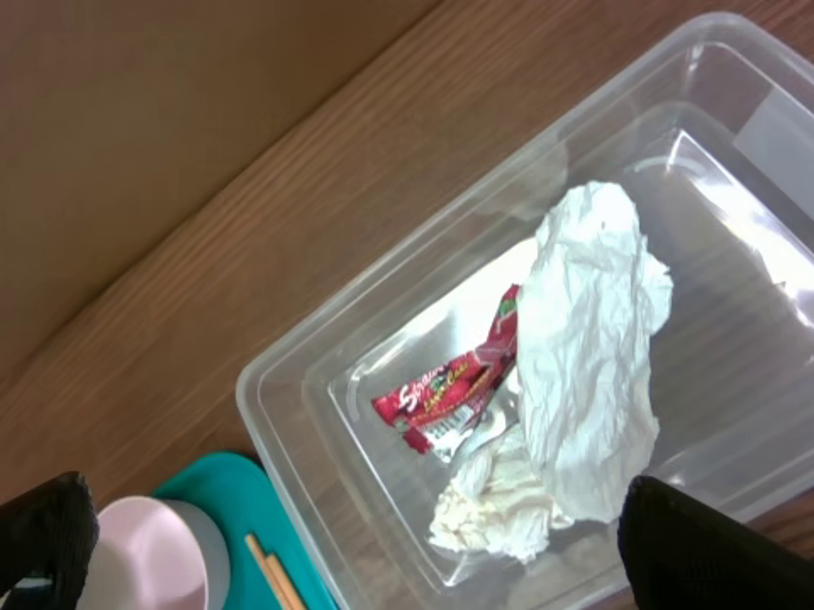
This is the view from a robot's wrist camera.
<question>After a left-right mirror of this image, would the part of the small pale pink round dish at pixel (146, 566) sit in the left or right half?</question>
<answer>right</answer>
<question>Is a small rightward camera yaw a good way to centre the teal tray at pixel (226, 485)?</question>
<answer>no</answer>
<question>Nudging the red shiny snack wrapper at pixel (433, 407) sideways with fingers on its left side in the camera's view: toward the gripper or away from the gripper?</question>
<answer>away from the gripper</answer>
